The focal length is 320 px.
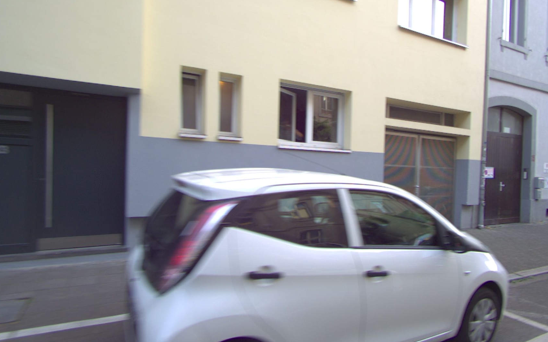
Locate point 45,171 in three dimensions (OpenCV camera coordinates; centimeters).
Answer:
(-304, 1, 420)

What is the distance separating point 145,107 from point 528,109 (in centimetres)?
1120

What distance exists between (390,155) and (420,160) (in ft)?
3.36

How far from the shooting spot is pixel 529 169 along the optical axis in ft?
32.8

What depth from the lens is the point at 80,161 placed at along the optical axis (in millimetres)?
4525

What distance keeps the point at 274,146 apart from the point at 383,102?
3179 millimetres

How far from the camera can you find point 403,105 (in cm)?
768

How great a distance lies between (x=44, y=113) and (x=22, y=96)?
0.45m

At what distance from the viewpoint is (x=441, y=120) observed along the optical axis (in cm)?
841

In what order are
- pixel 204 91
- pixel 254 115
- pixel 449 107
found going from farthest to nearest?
pixel 449 107
pixel 254 115
pixel 204 91

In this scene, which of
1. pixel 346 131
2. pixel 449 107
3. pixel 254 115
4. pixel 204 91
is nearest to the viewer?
pixel 204 91

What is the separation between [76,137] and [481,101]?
949cm

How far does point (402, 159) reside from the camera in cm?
757

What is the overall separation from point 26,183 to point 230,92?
3229 mm

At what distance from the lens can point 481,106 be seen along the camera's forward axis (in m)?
8.57

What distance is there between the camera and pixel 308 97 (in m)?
6.33

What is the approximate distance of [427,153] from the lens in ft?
26.2

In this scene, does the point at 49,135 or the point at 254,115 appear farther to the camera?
the point at 254,115

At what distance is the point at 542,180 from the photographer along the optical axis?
34.2ft

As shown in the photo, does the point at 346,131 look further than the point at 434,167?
No

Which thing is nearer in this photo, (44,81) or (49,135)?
(44,81)

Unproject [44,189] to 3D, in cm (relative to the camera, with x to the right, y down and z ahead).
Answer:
(-313, 25, 432)

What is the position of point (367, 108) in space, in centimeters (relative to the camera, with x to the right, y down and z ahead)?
(195, -124, 663)
